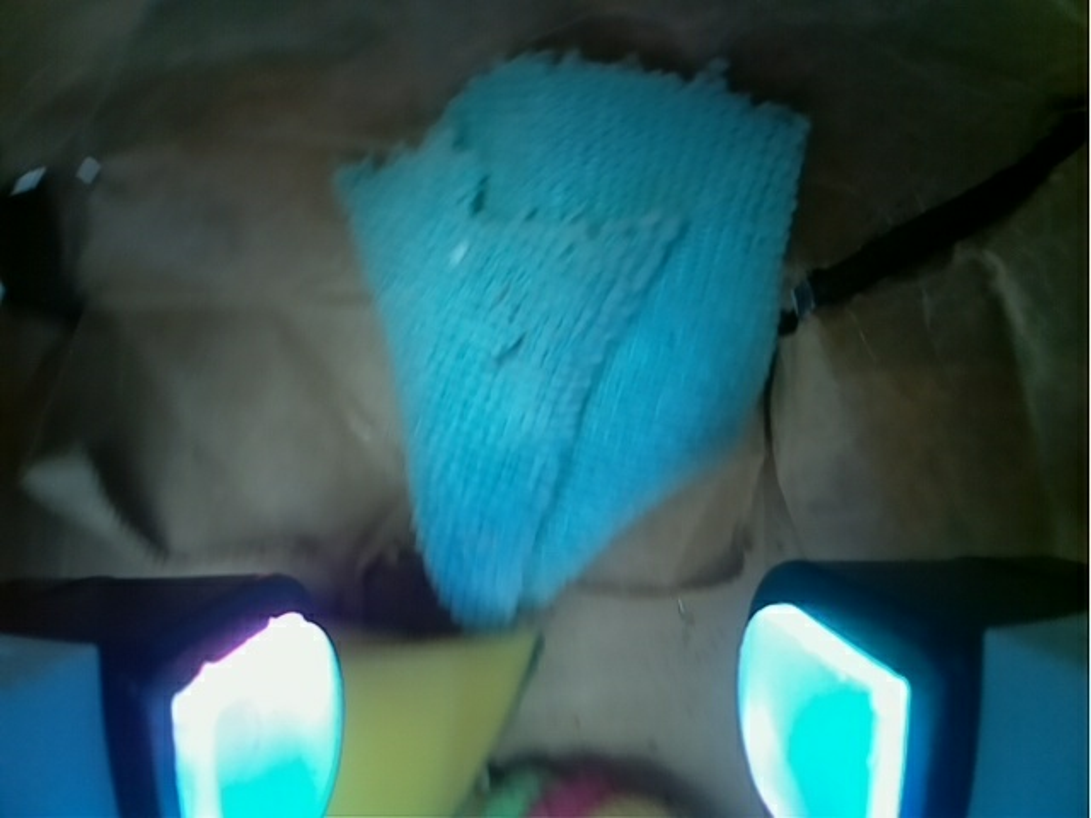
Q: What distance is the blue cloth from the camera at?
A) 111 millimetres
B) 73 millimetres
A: B) 73 millimetres
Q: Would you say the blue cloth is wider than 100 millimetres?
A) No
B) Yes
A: A) No
